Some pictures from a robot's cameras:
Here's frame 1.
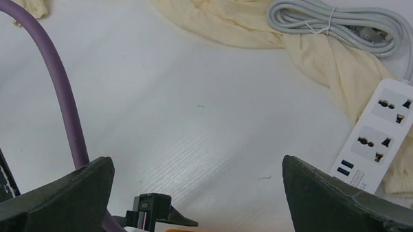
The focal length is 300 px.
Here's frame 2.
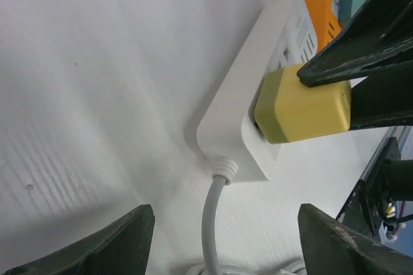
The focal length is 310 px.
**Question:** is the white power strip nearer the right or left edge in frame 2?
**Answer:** right

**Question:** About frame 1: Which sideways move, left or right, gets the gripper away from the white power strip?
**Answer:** left

